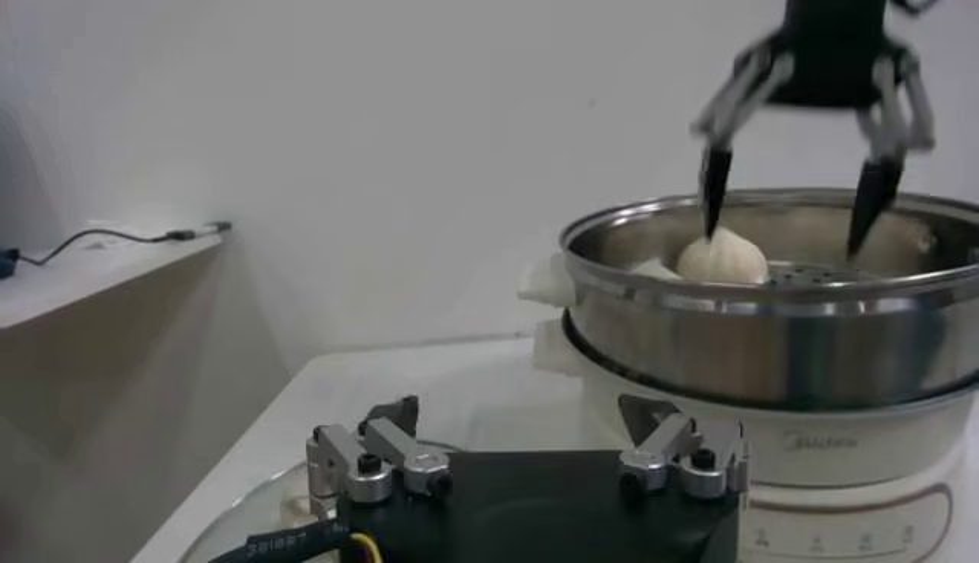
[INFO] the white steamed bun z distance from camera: 434 millimetres
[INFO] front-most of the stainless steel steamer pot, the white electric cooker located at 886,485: the stainless steel steamer pot
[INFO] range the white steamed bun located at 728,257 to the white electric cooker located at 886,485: 205 millimetres
